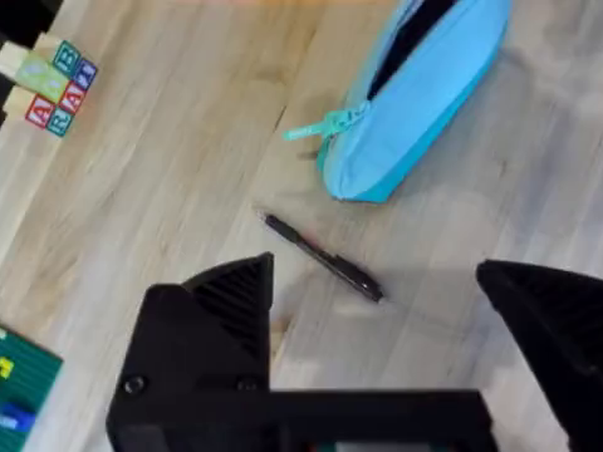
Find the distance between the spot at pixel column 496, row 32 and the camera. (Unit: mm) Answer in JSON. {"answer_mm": 372}
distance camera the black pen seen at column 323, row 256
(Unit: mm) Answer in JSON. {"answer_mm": 416}
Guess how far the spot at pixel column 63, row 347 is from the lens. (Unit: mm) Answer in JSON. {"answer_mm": 447}
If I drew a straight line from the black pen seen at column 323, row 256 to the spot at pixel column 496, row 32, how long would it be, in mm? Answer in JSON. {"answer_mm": 229}
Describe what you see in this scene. A black pen lies on a light wooden surface, with an open blue zippered pouch above it. Some colorful letter blocks sit in the upper left corner, and part of a green board with small yellow and blue pieces shows at the left edge. The black gripper's jaws are visible along the bottom and right of the view.
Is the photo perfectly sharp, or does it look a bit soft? It looks a bit soft and blurry, though the main objects are still easy to make out.
